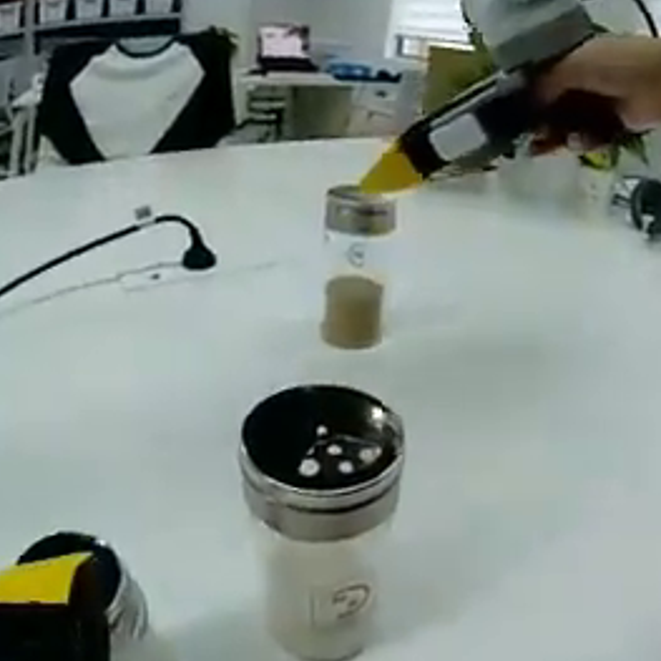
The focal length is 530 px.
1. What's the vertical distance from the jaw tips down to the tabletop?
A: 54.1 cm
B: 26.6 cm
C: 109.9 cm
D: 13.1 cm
D
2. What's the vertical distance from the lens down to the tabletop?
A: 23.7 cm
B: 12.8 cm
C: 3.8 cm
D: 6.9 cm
A
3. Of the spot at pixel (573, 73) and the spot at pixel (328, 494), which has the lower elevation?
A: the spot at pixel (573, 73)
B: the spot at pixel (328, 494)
B
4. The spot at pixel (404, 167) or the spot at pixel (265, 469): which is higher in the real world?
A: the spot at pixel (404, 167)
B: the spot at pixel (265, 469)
A
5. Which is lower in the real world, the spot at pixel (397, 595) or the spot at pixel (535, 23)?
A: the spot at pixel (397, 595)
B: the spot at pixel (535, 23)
A
